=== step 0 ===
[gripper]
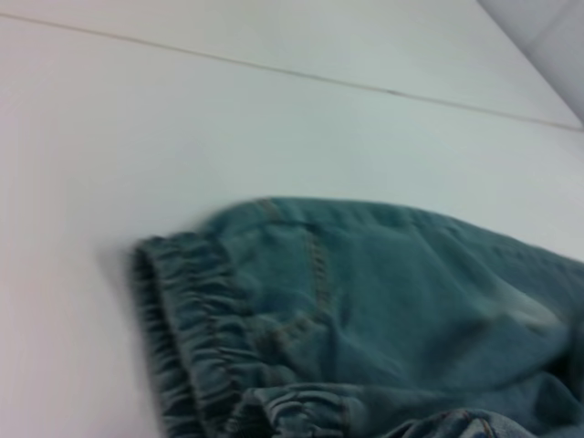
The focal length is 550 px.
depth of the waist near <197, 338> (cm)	26.5
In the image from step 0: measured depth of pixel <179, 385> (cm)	25.3
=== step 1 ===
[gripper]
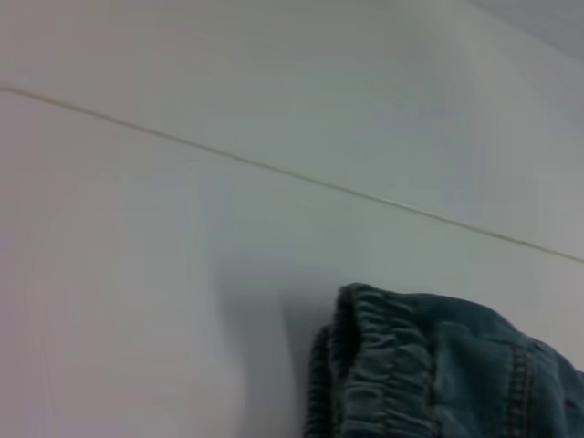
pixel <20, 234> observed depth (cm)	24.2
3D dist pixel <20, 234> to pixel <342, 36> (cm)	40.9
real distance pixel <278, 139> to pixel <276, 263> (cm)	11.3
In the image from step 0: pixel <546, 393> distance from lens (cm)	36.0
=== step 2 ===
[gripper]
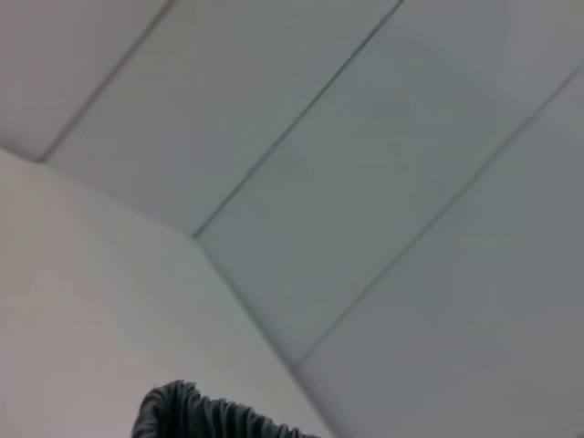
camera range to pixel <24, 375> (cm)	49.8
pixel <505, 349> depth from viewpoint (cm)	83.0
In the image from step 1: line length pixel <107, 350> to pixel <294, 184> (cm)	17.1
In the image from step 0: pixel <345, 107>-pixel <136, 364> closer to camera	pixel <136, 364>
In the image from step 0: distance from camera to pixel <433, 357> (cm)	34.5
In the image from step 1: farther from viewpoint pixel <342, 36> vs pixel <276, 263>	pixel <342, 36>
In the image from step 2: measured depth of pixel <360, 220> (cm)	100.2
